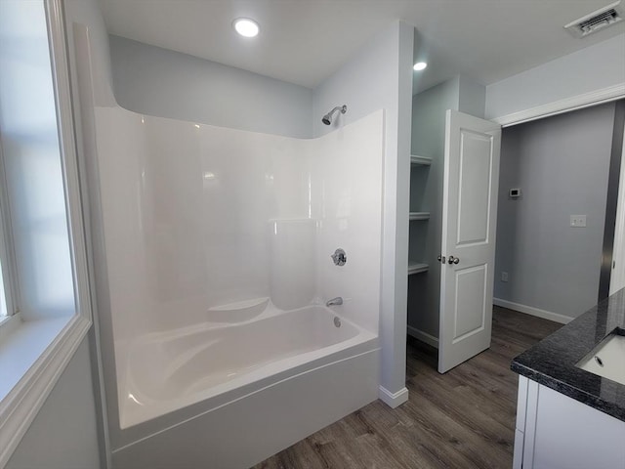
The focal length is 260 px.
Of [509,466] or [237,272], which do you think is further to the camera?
[237,272]

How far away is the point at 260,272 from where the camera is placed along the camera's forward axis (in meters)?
2.23

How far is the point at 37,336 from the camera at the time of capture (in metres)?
0.68

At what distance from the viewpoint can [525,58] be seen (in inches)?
75.4

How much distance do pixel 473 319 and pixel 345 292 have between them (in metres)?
1.14

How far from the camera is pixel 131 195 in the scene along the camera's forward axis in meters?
1.60

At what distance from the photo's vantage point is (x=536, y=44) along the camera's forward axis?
176 centimetres

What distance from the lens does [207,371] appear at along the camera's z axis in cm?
184

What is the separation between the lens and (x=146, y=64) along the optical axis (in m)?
1.77

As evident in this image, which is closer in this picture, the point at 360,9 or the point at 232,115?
the point at 360,9

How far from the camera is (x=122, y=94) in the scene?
1.72 metres

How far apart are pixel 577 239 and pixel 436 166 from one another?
6.06 feet

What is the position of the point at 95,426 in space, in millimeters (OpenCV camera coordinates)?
(-779, 688, 917)

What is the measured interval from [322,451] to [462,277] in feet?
5.11

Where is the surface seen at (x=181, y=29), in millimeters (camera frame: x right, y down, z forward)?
(-828, -1289, 1611)

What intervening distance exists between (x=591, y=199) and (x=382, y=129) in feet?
8.54

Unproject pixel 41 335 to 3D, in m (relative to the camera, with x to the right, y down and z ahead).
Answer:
(-0.72, 0.27, 0.68)

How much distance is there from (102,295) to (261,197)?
137 centimetres

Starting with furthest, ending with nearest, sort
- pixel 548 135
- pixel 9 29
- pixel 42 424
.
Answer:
pixel 548 135
pixel 9 29
pixel 42 424

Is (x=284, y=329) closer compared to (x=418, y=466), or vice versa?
(x=418, y=466)

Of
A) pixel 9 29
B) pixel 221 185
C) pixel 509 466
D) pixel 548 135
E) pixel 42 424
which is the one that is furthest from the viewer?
pixel 548 135

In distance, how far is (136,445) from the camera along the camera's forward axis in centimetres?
106

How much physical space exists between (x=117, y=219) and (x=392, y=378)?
194cm
